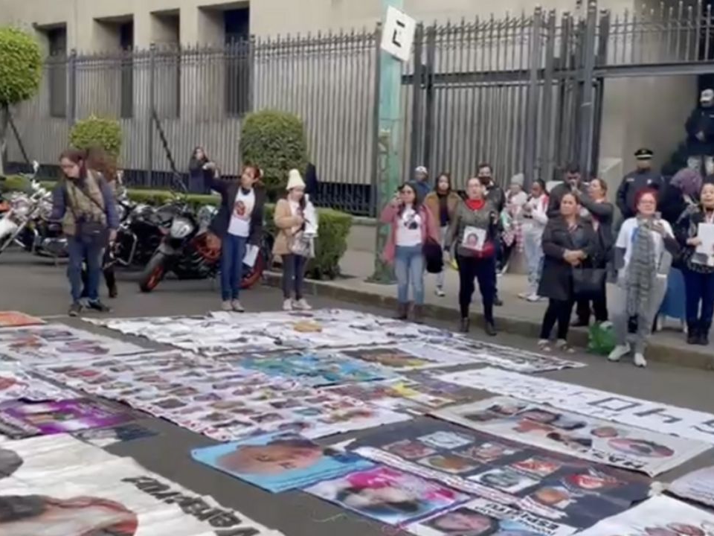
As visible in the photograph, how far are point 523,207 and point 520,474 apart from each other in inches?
346

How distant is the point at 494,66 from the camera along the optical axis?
17.7 m

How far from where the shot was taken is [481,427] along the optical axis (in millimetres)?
7729

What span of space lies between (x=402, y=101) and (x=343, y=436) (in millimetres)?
10972

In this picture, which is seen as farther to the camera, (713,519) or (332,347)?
(332,347)

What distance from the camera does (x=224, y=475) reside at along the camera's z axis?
21.3 feet

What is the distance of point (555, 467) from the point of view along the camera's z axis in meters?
6.76

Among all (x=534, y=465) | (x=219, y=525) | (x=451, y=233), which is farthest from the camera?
(x=451, y=233)

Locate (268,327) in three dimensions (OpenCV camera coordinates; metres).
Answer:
(-0.94, 0.64, 11.84)

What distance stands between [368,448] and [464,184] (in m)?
11.5

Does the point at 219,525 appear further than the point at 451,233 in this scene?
No

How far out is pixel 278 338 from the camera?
11.2 m

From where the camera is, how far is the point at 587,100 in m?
16.0

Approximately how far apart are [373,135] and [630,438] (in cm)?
1222

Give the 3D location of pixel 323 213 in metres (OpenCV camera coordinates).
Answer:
(-0.48, -0.78, 15.76)

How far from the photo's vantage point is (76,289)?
489 inches

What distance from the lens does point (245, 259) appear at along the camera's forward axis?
13.9 m

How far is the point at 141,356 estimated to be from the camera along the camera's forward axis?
9992mm

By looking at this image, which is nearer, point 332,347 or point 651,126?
point 332,347

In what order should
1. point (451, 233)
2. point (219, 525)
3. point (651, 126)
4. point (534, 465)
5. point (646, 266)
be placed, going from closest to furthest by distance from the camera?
point (219, 525), point (534, 465), point (646, 266), point (451, 233), point (651, 126)

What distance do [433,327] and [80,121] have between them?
45.3 feet

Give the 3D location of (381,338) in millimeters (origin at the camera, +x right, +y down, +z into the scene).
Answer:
(261, 736, 11593)

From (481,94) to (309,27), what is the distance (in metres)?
7.00
